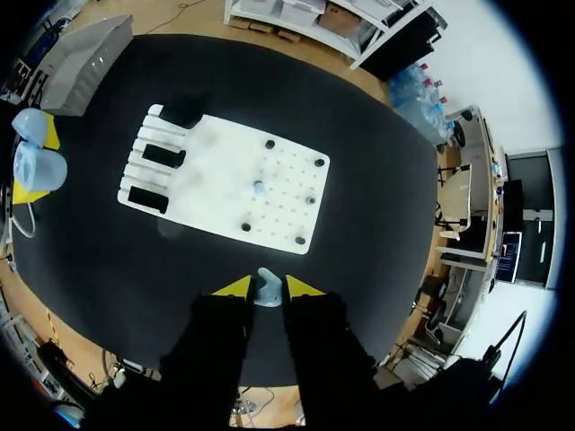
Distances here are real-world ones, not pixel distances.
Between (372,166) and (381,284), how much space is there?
0.241 m

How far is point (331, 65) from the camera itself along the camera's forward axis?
1.162 meters

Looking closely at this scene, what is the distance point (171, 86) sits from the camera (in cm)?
22.7

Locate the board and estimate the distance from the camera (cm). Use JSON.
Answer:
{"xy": [207, 171], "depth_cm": 24.1}

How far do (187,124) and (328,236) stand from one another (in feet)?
0.873

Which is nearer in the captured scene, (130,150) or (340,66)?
(130,150)

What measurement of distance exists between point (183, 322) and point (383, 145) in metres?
0.488

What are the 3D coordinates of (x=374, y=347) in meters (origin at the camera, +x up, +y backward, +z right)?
(-0.353, -0.342, 0.251)

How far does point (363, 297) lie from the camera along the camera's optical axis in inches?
12.58

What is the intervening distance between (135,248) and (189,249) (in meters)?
0.088

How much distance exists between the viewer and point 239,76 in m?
0.257

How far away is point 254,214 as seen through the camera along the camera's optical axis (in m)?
0.258

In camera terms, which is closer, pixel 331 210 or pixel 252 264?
pixel 252 264

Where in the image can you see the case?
(37, 166)

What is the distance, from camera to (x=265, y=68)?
268 mm

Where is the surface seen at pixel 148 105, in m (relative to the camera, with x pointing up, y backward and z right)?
(0.166, -0.218, -0.203)

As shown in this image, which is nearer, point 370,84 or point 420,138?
point 420,138

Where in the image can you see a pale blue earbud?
(268, 288)

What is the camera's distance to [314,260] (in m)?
0.288

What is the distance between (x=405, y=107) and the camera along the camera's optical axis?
44.55 inches
